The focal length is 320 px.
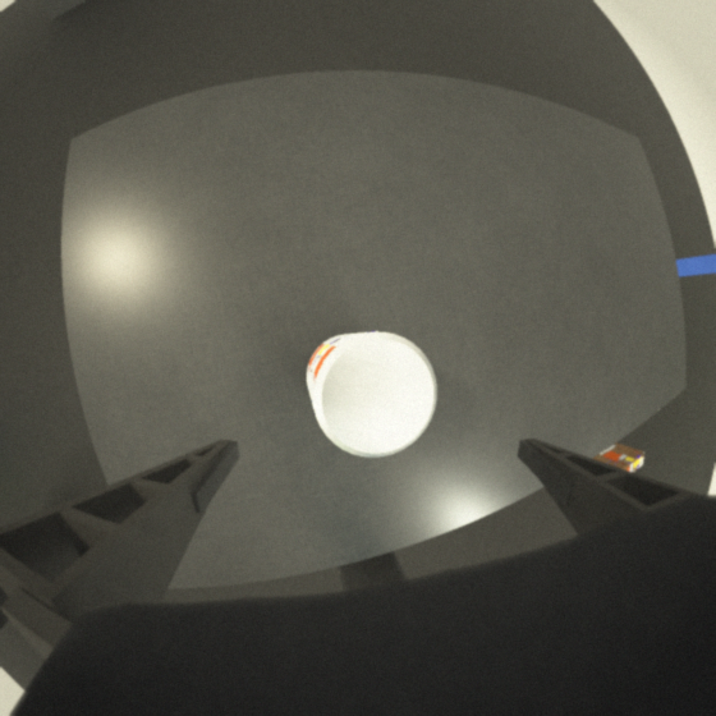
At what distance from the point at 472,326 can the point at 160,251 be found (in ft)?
1.020

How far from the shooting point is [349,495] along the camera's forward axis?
294 mm

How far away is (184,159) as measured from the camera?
0.796ft

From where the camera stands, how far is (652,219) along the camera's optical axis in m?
0.382

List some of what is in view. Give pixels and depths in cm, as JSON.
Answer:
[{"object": "can", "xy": [371, 391], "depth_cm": 17.8}]

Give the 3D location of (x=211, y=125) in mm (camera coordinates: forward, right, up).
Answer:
(244, -149, 237)

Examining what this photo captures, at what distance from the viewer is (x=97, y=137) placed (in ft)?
0.706

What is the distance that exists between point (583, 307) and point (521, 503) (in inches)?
52.60

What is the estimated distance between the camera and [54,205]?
821mm

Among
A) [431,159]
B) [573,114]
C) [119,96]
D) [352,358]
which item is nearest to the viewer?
[352,358]

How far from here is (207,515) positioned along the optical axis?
26.8cm

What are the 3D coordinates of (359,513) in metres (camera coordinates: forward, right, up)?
(0.297, 0.002, -0.156)

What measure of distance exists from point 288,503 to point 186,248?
25.7cm

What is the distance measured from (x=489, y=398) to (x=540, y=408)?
0.080m

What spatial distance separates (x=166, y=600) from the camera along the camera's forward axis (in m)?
1.007

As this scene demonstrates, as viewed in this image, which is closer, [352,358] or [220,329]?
[352,358]

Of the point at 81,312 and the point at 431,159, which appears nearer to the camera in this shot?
the point at 81,312

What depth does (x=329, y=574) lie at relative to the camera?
114.6 cm
